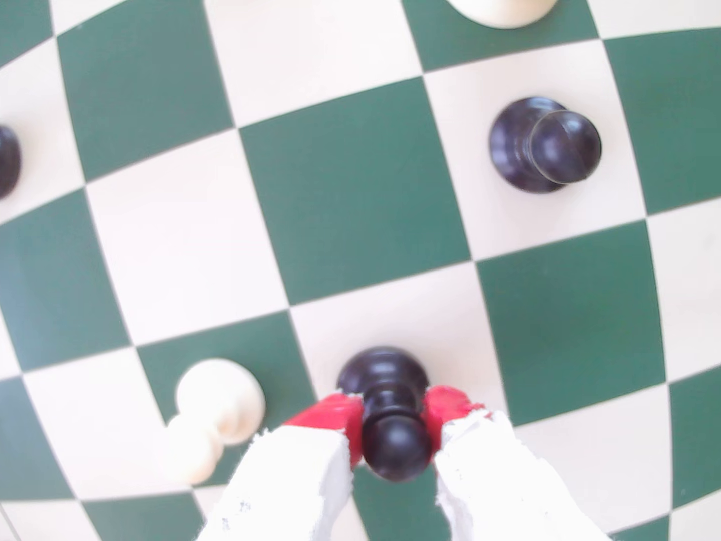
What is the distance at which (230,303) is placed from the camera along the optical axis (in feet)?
0.400

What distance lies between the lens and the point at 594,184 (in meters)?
0.111

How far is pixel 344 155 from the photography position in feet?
0.374

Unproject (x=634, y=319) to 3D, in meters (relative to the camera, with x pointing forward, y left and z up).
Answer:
(0.115, -0.056, -0.010)

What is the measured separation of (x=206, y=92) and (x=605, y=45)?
0.259 feet

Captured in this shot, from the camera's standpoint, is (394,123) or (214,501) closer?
(394,123)

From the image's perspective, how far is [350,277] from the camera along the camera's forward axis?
0.119 m

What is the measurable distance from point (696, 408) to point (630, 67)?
7.6 cm

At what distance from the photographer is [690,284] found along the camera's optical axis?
0.113 meters

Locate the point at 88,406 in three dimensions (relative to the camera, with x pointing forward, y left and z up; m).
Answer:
(0.131, 0.065, -0.032)

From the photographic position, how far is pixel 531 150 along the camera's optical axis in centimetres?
8.8

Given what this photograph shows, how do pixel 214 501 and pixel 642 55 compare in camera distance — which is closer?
pixel 642 55

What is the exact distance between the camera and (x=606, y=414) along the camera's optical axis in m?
0.120

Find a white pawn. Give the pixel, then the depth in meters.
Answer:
[218, 411], 0.115 meters

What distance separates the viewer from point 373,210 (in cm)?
11.6

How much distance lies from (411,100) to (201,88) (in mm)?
41

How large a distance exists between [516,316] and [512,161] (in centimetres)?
3.1
